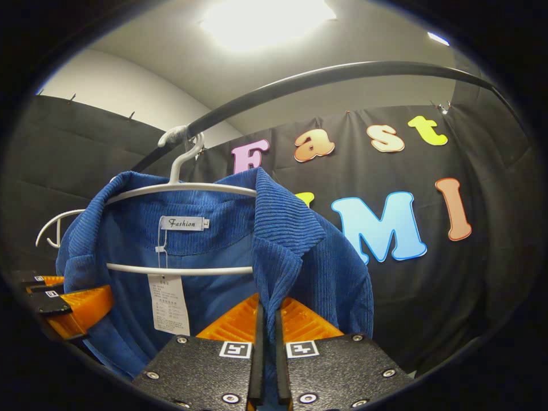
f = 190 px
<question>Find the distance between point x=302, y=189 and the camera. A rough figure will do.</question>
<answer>85 centimeters</answer>
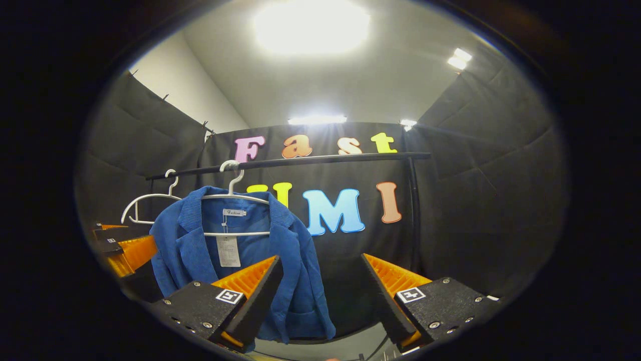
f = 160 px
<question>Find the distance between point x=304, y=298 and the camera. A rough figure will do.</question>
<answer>35 centimeters</answer>
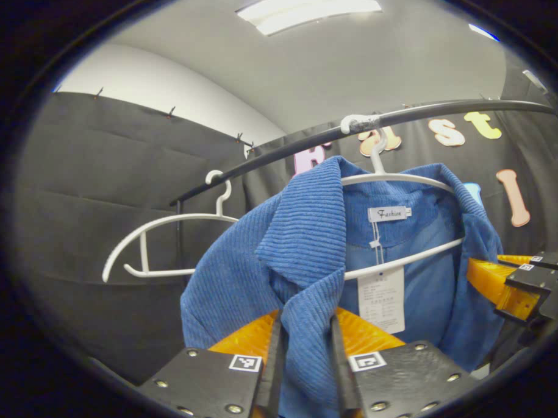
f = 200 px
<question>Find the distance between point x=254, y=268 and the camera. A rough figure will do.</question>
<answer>14 centimeters</answer>
